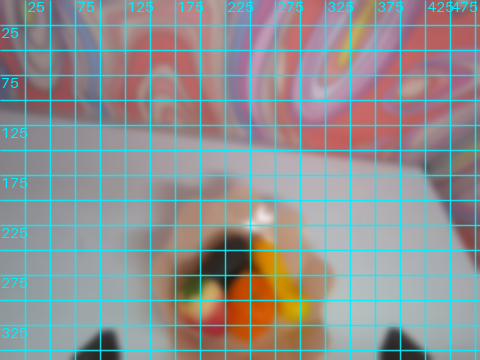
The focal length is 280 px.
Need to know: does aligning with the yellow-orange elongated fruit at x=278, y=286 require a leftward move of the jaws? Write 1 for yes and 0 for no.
0

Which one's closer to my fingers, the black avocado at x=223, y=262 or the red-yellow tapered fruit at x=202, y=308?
the red-yellow tapered fruit

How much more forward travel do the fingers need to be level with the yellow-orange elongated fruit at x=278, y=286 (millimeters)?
approximately 226 millimeters

